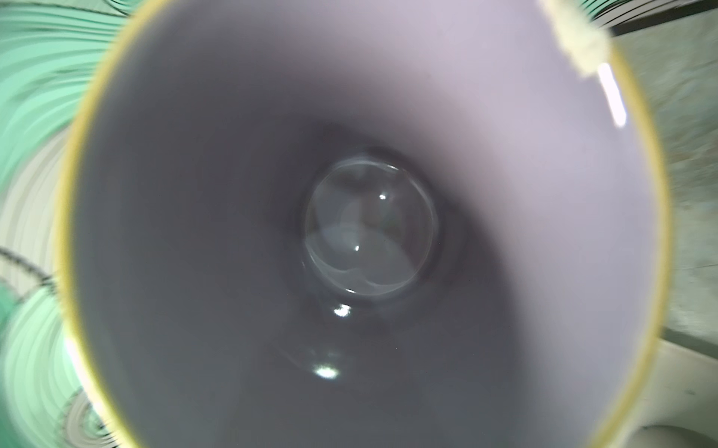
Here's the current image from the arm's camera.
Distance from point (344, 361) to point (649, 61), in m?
0.486 m
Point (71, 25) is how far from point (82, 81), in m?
0.072 m
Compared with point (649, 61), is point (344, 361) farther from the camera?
Nope
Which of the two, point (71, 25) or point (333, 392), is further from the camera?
Point (71, 25)
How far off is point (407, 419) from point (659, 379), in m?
0.307 m
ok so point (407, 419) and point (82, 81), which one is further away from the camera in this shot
Point (82, 81)
